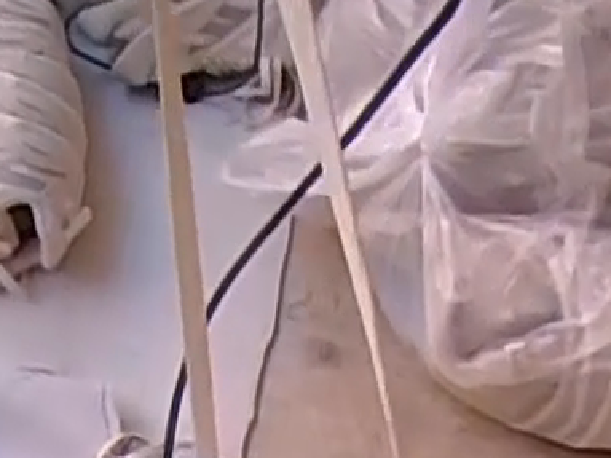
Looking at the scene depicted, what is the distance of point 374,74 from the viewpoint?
3.426ft

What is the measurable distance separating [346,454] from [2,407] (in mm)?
258

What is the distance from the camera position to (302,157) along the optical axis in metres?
0.97

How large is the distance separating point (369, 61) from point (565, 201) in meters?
0.27

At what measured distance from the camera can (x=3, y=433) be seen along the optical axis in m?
0.90

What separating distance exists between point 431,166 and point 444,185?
18 mm

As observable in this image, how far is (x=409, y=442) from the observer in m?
0.91

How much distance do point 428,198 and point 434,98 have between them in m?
0.08

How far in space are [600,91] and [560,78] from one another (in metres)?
0.06

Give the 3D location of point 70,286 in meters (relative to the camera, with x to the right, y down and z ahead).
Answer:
(-0.194, 0.047, 1.008)

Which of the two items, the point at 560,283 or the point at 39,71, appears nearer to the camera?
the point at 560,283

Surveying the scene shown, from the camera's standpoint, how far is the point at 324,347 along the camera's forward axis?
1.00 meters

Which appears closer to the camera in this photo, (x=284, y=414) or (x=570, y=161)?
(x=570, y=161)

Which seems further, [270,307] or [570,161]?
[270,307]

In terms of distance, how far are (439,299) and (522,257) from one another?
7.0 centimetres

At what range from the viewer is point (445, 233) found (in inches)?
34.56

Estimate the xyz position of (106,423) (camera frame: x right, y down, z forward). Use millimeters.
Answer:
(-143, 139, 883)

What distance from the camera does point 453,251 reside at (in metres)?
0.85

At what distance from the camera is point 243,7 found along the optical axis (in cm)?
118.1

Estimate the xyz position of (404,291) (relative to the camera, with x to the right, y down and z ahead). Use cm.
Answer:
(7.9, 4.9, 95.5)

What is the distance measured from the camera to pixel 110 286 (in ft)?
3.32
